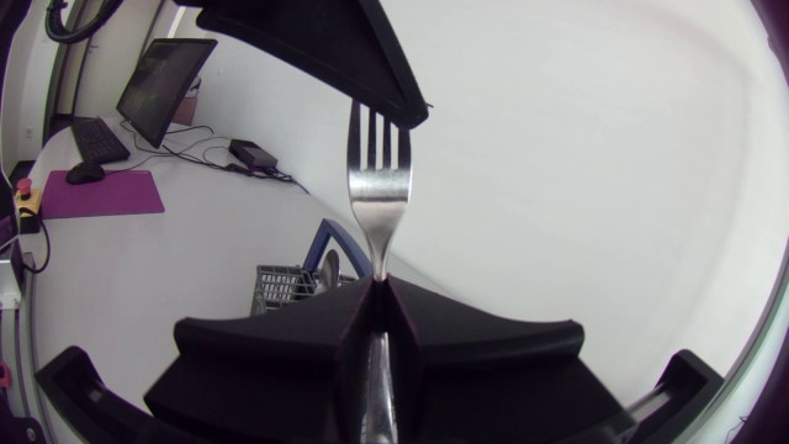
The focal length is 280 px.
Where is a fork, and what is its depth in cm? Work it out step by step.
Pixel: (379, 186)
Edge pixels: (349, 191), (409, 189)
Span in the image = sqrt((409 - 349)^2 + (191 - 189)^2) = 60 px
True span: about 2.1 cm
Distance = focal length * true span / span in the image = 280 * 2.1 / 60 = 9.8 cm
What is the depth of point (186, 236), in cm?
41.7
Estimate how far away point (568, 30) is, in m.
0.457
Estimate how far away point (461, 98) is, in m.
0.591
